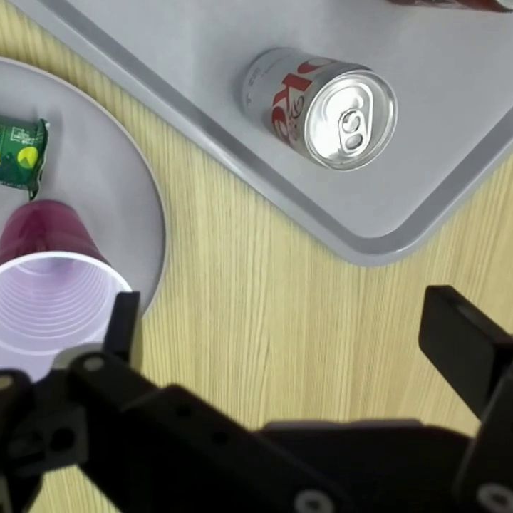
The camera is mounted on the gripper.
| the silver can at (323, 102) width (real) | 2 inches |
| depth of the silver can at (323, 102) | 11 inches |
